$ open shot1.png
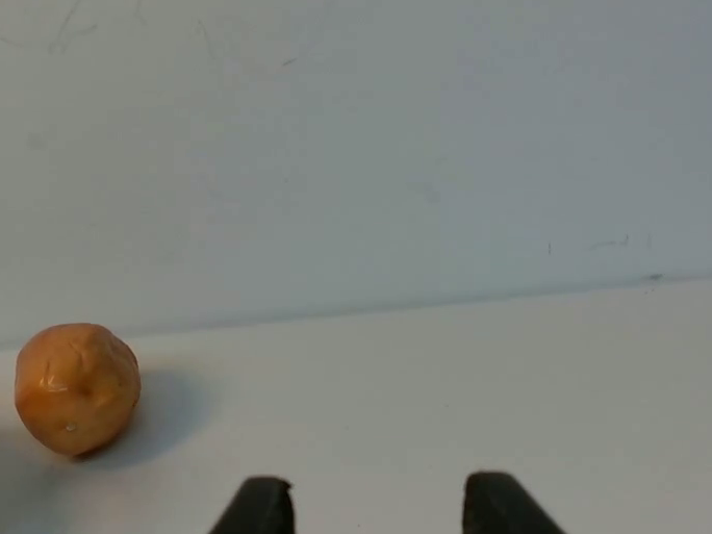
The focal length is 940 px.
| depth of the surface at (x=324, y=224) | 602 mm |
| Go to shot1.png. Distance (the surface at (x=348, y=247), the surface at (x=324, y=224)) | 22 mm |
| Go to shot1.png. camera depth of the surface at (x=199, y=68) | 558 mm |
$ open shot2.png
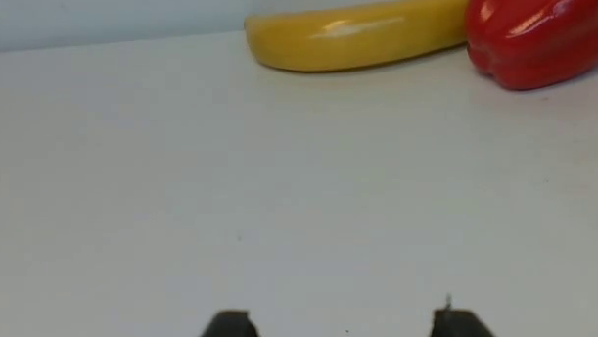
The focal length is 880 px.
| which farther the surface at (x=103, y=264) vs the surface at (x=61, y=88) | the surface at (x=61, y=88) |
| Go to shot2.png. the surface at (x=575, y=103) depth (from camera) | 465 mm |
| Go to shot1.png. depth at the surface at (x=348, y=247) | 609 mm |
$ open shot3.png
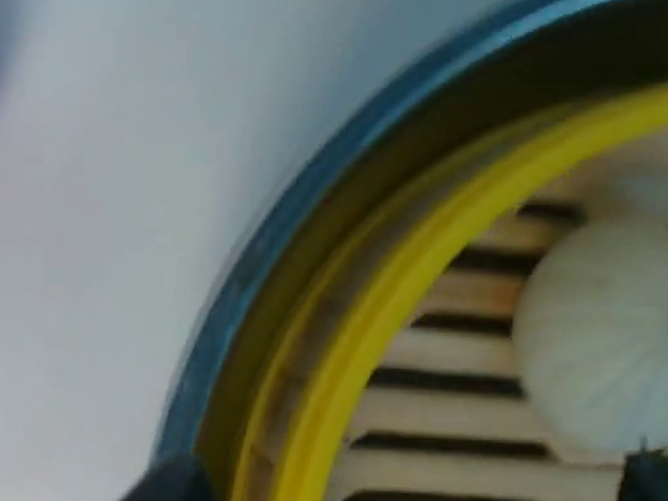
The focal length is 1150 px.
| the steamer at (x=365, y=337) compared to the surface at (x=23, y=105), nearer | the steamer at (x=365, y=337) |
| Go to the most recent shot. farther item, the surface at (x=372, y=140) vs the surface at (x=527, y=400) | the surface at (x=527, y=400) |
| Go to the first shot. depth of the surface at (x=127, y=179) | 585 mm |
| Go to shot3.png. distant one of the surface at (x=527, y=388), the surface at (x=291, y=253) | the surface at (x=527, y=388) |
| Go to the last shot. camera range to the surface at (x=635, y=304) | 232 mm |
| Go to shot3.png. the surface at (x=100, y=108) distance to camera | 279 mm |
